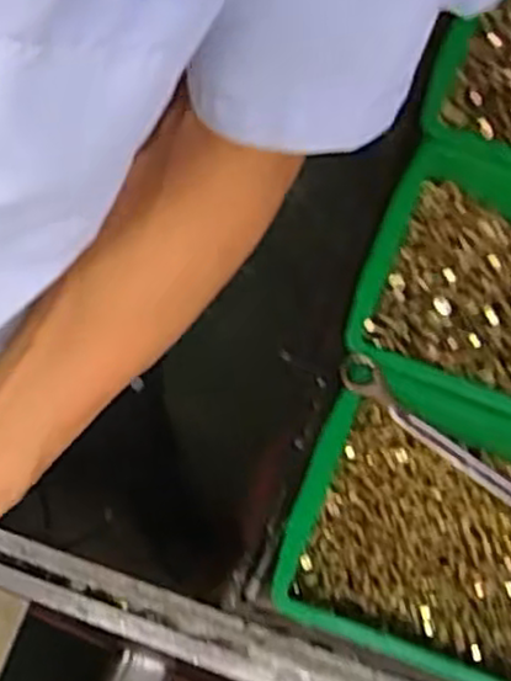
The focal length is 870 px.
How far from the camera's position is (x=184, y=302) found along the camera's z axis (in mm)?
415

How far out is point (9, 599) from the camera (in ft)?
1.971

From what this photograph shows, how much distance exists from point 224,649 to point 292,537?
116 millimetres

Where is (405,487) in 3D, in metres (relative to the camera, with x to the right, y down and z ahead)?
(0.106, 0.106, 0.625)

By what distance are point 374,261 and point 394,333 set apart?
54 millimetres

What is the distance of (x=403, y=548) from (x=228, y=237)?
30.7 centimetres

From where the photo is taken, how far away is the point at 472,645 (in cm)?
59.6

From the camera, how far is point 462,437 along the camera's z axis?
0.621 m

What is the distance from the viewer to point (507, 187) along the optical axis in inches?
27.61

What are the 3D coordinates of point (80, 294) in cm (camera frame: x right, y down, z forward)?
(-8.4, -2.1, 41.4)

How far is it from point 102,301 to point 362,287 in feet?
0.858

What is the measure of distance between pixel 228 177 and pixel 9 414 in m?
0.150

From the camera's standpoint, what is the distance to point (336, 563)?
1.973ft

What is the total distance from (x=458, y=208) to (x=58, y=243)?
1.359 ft

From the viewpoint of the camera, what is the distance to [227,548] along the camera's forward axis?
1.332 m

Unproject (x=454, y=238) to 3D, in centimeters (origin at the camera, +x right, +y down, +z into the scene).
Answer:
(14.8, -7.4, 68.6)

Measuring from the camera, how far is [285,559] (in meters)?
0.551

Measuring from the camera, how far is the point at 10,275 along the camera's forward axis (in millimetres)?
356
